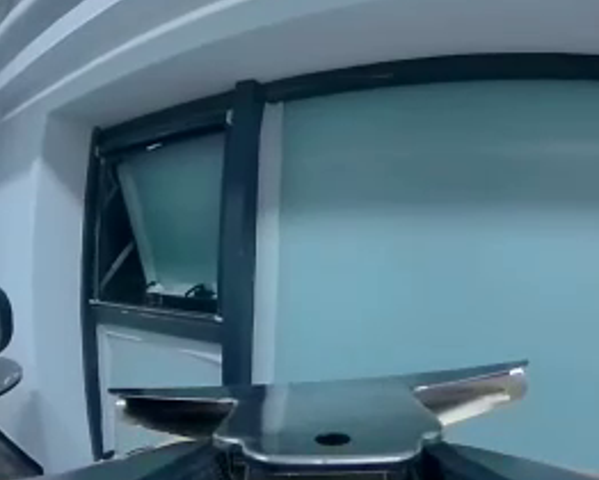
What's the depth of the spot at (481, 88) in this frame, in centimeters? It's about 94.5 cm away.
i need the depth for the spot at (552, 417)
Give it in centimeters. Its depth is about 77.1 cm.
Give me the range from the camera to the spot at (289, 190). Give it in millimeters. Looks like 1202 mm.
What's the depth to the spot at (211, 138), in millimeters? Roughly 1394 mm.
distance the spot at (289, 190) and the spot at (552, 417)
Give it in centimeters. 110.9 cm or so.
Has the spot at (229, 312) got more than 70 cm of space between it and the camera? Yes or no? yes
